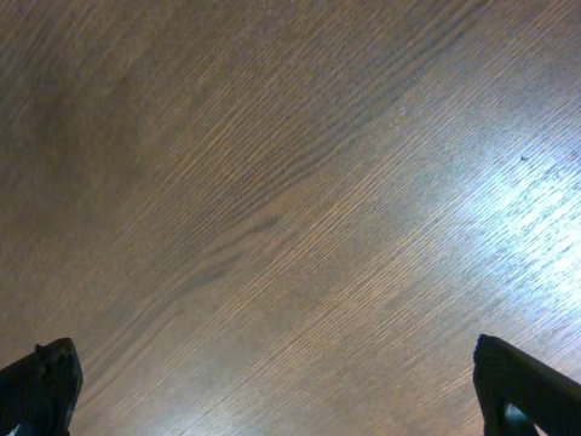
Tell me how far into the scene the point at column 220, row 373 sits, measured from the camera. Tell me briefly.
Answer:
Depth: 296 millimeters.
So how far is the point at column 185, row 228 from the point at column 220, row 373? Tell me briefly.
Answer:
Around 117 millimeters, point to point.
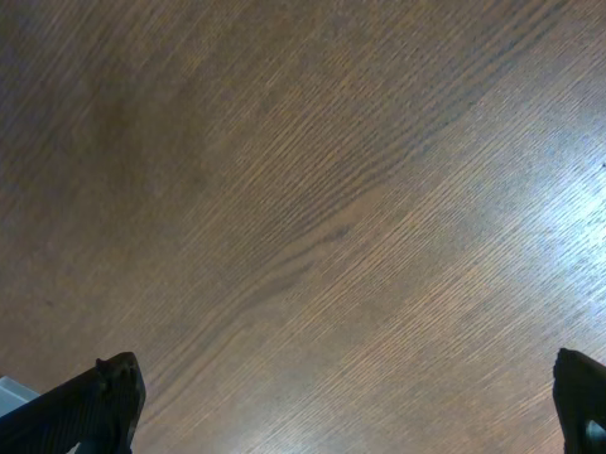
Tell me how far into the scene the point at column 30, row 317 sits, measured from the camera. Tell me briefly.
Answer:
Depth: 315 millimeters.
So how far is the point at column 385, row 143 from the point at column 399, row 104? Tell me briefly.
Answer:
Around 24 millimeters, point to point.
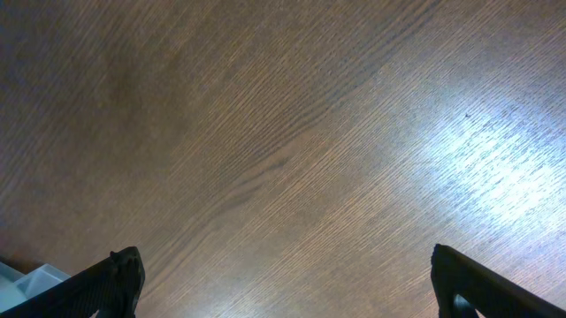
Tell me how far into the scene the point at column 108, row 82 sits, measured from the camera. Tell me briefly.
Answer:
Depth: 253 millimeters.
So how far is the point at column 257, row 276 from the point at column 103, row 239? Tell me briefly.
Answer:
Around 167 millimeters, point to point.
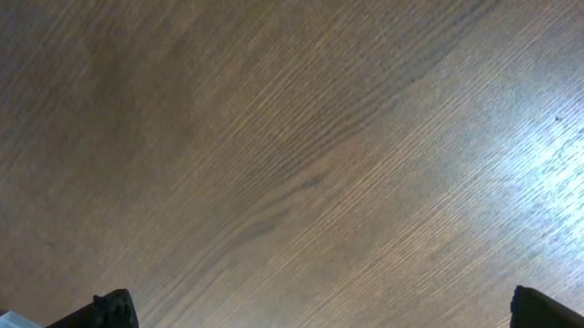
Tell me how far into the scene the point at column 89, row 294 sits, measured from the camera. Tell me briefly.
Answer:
Depth: 310 millimeters.
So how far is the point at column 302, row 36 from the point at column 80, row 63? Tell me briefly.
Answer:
Around 153 millimeters, point to point.
